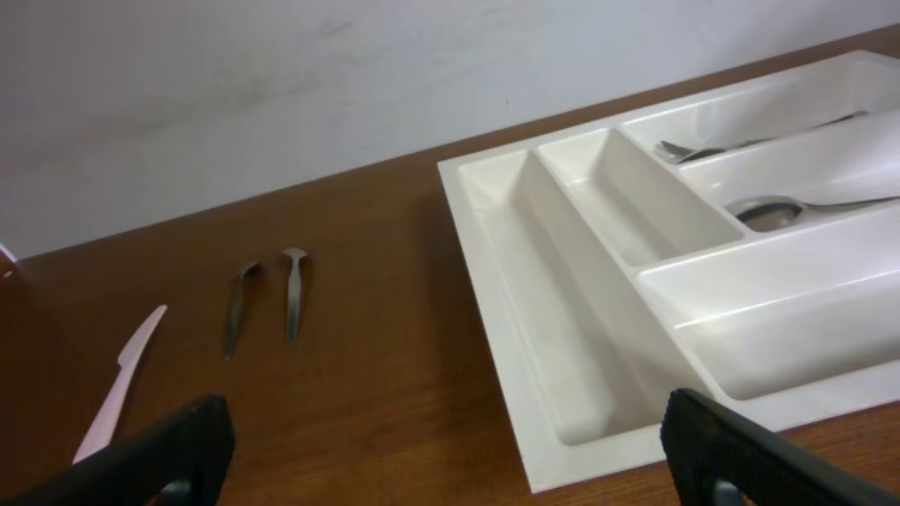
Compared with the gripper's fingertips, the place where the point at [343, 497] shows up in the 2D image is lower.
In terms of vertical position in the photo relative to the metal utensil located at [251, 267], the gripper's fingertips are further down.
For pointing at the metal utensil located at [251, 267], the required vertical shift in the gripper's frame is down.
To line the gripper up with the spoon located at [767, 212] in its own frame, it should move 9.5 in to the right and 2.0 in down.
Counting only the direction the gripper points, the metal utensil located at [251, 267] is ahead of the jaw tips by 13.4 in.
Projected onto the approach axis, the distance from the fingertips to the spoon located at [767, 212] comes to 10.1 in.
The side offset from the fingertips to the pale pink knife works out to 10.1 in to the left.
